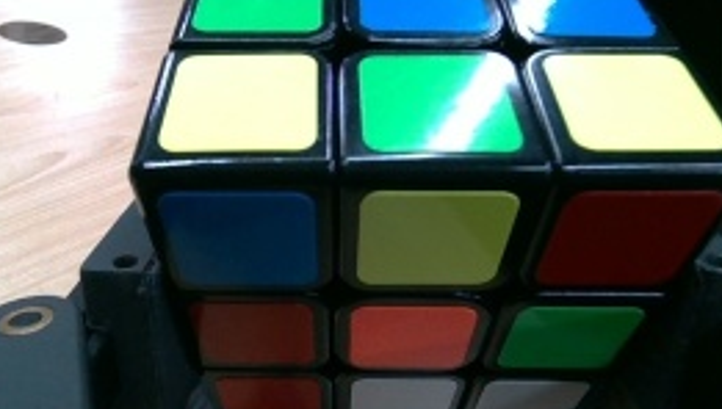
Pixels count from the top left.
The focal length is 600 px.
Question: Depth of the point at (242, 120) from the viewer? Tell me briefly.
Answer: Estimated at 2.6 inches.

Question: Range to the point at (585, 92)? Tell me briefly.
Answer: About 2.8 inches.

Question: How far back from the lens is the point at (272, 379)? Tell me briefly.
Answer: Its depth is about 3.6 inches.

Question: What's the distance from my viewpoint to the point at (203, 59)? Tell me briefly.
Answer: The point at (203, 59) sits about 2.9 inches away.

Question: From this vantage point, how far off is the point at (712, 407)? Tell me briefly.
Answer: Looks like 3.2 inches.

